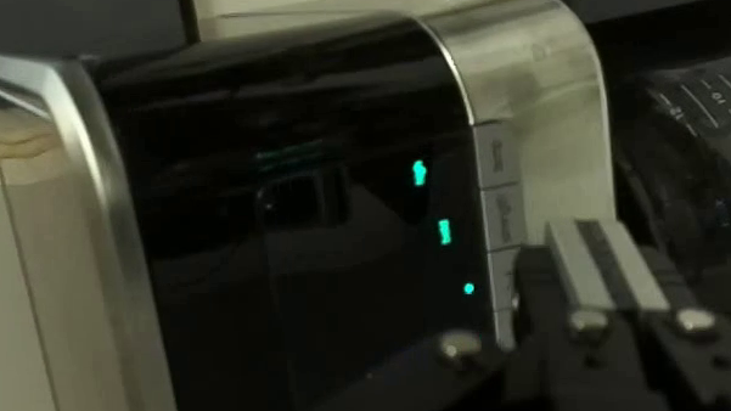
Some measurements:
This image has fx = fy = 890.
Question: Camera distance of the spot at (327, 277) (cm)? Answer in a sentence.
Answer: I'd say 20.8 centimetres.

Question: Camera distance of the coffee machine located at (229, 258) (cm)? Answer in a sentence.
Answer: I'd say 19.9 centimetres.

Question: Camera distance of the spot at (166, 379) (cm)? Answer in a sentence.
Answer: I'd say 19.8 centimetres.

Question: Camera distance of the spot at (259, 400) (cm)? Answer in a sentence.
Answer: I'd say 20.7 centimetres.

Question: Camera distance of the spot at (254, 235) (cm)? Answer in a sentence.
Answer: I'd say 20.0 centimetres.

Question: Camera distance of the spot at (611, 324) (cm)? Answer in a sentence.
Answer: I'd say 12.9 centimetres.

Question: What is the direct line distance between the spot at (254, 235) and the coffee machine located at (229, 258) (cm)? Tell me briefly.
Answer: Close to 0.7 centimetres.

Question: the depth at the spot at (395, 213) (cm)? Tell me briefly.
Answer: Somewhere near 21.2 centimetres.

